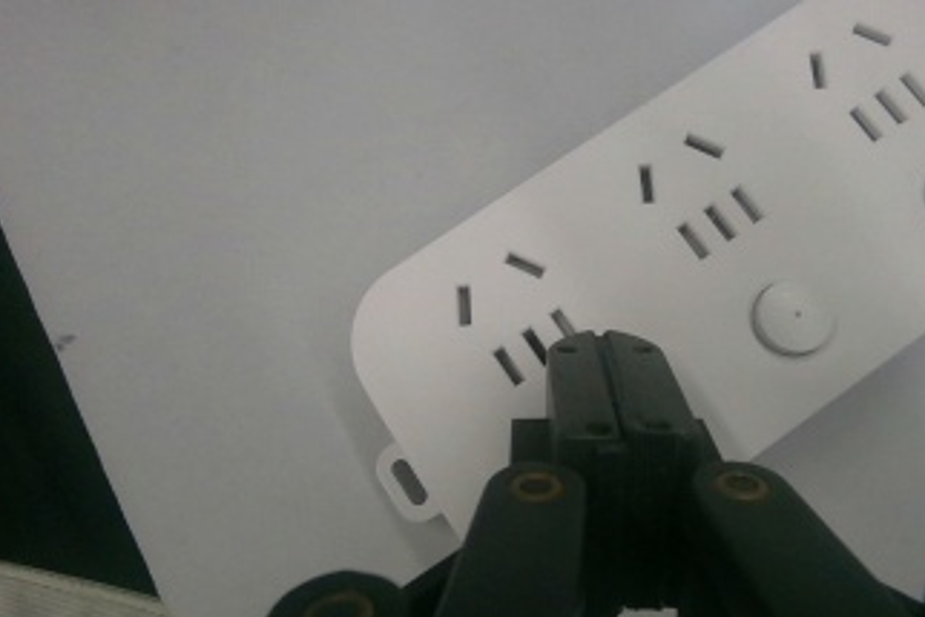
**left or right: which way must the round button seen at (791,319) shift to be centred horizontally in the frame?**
Left.

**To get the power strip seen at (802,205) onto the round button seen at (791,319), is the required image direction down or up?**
Down.

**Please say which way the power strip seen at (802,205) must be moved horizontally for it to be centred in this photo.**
Left.

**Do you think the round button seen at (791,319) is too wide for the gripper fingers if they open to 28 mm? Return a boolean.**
False

